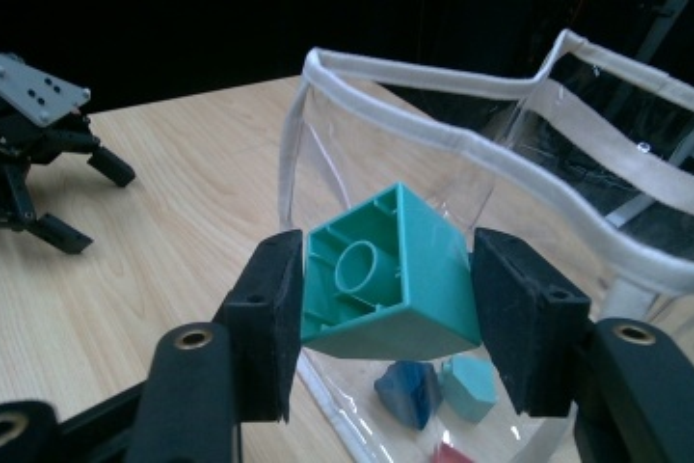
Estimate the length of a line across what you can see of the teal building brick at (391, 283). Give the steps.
Actual span ~ 4.5 cm
Opposite edges: (391, 188), (391, 359)
Span in pixels = 359 - 188 = 171 px
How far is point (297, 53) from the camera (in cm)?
157.7
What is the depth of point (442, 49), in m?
1.604
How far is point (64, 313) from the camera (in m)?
0.309
